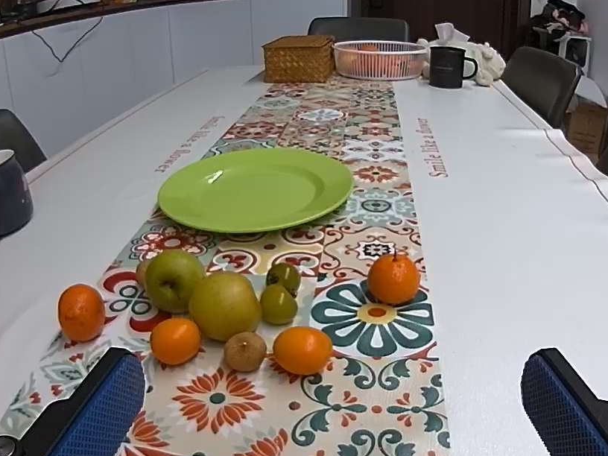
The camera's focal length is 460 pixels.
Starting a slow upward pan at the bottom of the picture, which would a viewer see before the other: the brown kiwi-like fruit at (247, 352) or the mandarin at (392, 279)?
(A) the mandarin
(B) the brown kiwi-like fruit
(B) the brown kiwi-like fruit

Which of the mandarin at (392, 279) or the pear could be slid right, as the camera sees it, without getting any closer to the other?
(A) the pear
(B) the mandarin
(B) the mandarin

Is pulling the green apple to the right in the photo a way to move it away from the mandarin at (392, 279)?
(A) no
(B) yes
(A) no

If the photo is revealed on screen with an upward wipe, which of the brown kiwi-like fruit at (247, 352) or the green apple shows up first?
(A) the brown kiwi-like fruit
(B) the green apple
(A) the brown kiwi-like fruit

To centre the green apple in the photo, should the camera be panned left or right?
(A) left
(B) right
(A) left

